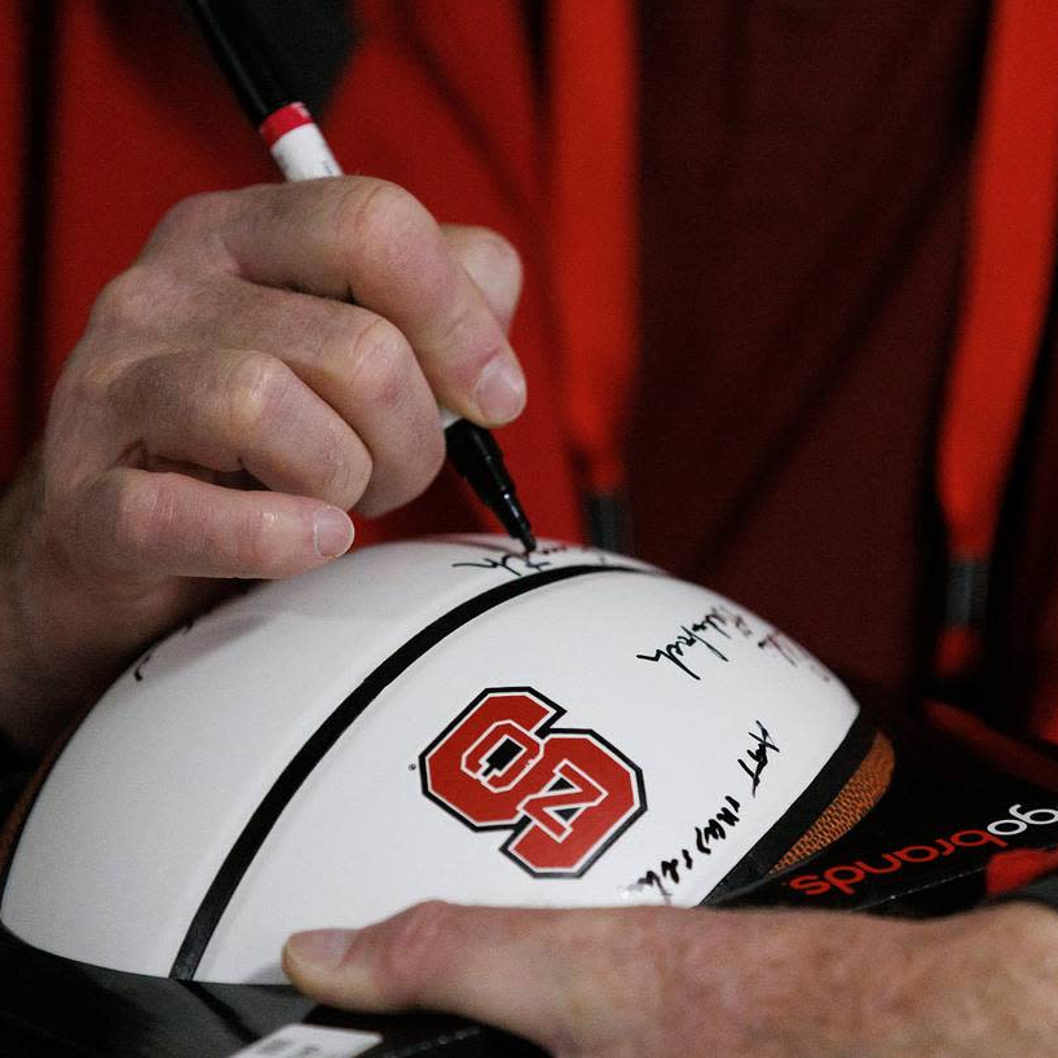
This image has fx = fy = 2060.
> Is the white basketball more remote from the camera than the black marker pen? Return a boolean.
False
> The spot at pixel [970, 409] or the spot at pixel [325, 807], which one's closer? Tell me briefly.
The spot at pixel [325, 807].
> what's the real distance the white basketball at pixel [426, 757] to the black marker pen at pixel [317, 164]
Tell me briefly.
167 millimeters or so.
